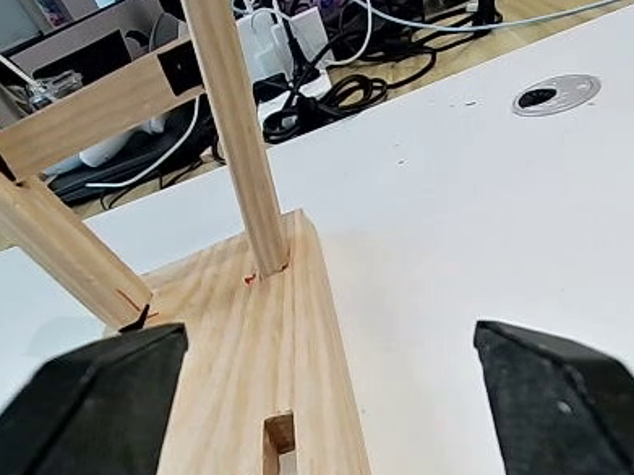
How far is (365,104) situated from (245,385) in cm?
38.8

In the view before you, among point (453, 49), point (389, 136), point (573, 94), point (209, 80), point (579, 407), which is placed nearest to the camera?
point (579, 407)

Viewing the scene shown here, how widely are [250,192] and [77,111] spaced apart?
9.0cm

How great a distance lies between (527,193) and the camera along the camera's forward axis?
11.05 inches

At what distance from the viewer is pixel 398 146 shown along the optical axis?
40.6cm

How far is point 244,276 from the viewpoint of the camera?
282 mm

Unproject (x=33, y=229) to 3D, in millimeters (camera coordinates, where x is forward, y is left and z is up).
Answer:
(258, 144, 3)

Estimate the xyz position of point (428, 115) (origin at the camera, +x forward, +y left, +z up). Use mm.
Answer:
(430, -95, 101)

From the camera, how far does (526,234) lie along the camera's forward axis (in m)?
0.253

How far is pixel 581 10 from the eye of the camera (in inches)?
20.05

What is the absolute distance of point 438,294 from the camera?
9.49 inches

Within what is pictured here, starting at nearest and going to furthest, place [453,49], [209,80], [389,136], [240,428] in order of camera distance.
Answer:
[240,428]
[209,80]
[389,136]
[453,49]

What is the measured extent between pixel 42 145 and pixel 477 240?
0.743ft

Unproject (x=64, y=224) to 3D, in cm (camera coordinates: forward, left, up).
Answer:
(27.2, 13.6, 0.6)

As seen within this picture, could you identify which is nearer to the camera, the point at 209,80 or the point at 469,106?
the point at 209,80

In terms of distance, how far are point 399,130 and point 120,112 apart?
9.61 inches

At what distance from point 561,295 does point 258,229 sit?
149 mm

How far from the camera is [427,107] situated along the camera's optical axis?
44.5 centimetres

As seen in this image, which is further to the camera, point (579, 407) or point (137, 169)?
point (137, 169)

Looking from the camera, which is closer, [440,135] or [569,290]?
[569,290]

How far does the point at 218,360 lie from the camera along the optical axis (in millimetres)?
226

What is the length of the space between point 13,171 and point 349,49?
19.72 inches

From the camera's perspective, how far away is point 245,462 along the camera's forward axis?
0.169 meters
